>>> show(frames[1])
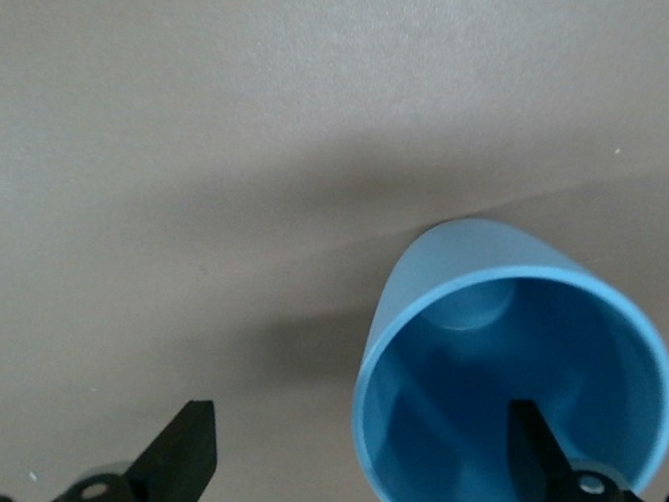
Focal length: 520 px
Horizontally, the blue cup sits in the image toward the right.
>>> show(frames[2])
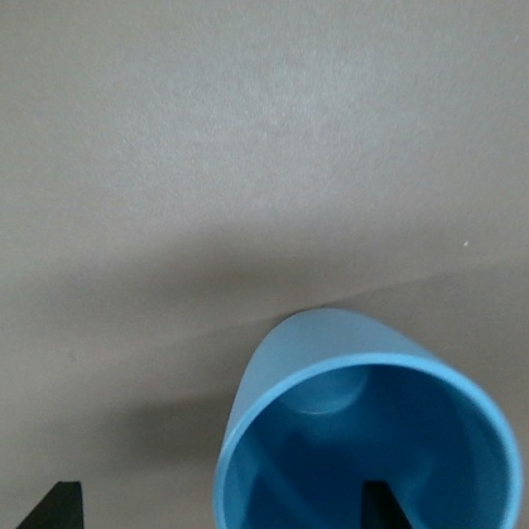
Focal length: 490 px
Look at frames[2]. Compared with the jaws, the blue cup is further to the right in the image.
